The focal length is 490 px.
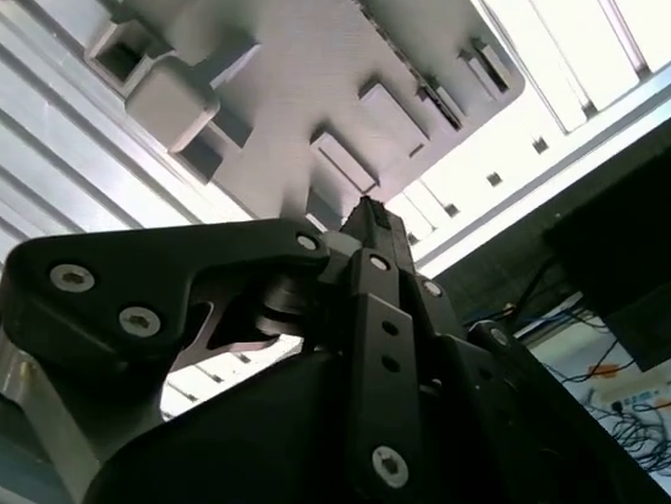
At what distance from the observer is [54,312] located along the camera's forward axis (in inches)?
2.80

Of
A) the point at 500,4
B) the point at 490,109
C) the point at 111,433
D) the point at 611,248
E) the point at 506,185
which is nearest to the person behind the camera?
the point at 111,433

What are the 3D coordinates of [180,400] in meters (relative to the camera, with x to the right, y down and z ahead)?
(-0.159, 0.152, 0.494)

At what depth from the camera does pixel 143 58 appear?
0.285 m

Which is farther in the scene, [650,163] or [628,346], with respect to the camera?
[650,163]

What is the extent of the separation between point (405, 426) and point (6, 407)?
0.229 ft

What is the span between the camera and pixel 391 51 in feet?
1.032

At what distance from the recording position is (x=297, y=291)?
114 millimetres

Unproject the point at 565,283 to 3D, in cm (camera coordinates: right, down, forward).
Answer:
(63.8, 8.7, 132.9)

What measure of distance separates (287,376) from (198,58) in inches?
11.46

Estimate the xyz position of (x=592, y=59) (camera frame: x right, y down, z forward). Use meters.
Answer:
(0.172, -0.129, 0.322)

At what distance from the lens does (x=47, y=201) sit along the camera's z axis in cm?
38.1

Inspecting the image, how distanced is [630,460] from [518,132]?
29.4cm

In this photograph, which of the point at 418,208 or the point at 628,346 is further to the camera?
the point at 628,346

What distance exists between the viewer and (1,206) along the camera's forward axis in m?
0.384

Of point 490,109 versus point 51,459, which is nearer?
point 51,459

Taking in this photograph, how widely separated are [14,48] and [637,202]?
123.2 centimetres

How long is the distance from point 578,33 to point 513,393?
0.305 meters

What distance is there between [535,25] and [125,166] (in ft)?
0.998

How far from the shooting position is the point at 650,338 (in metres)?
1.020

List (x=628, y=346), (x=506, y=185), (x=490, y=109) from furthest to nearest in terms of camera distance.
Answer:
(x=628, y=346) → (x=506, y=185) → (x=490, y=109)

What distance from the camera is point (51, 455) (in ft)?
0.248

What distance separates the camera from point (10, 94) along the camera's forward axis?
0.339 meters
